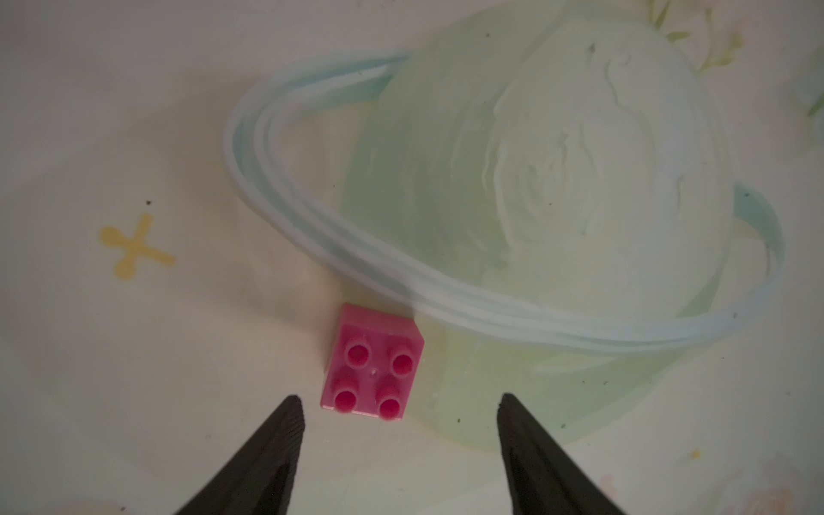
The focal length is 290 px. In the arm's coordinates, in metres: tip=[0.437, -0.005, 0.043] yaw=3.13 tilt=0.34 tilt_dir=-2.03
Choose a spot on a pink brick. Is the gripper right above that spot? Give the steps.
Pink brick: at (372, 363)
Going straight down, the gripper lands at: (399, 390)
Error right in the picture: about -0.009 m
Error up in the picture: about 0.010 m
Picture right, in the arm's axes = (cos(yaw), sin(yaw)) = (cos(3.13), sin(3.13)) = (-1.000, 0.012)
Picture up, in the arm's axes = (-sin(yaw), cos(yaw)) = (-0.012, -1.000)
Move = error right * picture right + error up * picture up = -0.009 * (-1.000, 0.012) + 0.010 * (-0.012, -1.000) = (0.009, -0.010) m
New position = tip + move = (0.437, -0.005) + (0.009, -0.010) = (0.446, -0.015) m
Length of the move = sqrt(0.009^2 + (-0.010)^2) = 0.013 m
Lined up (within 0.02 m)? 0.013 < 0.02, so yes
